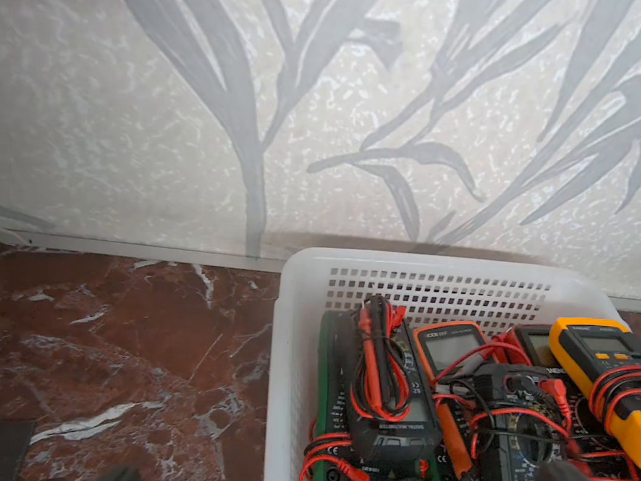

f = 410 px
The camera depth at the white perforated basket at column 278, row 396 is 30.8 centimeters.
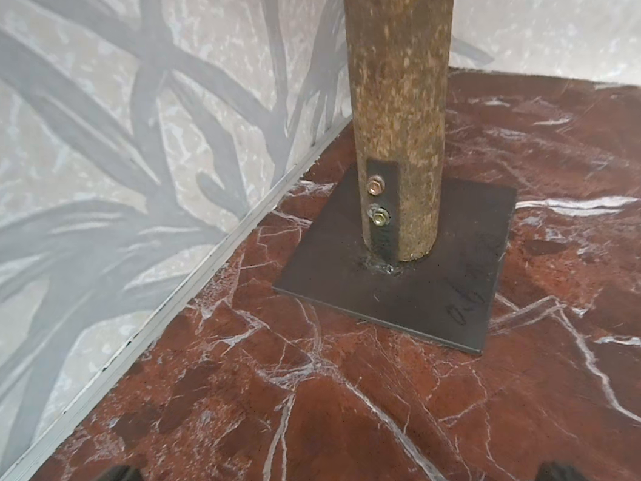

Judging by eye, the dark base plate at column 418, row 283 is 26.6 centimeters from the camera.
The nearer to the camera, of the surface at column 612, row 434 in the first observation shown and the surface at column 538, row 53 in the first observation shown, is the surface at column 612, row 434 in the first observation shown.
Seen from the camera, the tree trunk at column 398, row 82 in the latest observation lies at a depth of 19.6 centimeters.
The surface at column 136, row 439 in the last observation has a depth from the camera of 23.0 centimeters.
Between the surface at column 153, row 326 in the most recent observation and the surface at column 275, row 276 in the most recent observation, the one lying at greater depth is the surface at column 153, row 326 in the most recent observation.
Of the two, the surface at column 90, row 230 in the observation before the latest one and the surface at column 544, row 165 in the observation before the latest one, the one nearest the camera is the surface at column 544, row 165 in the observation before the latest one.
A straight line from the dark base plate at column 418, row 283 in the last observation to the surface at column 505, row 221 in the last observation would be 8.3 centimeters long.
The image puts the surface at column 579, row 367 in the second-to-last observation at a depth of 34.0 centimeters.
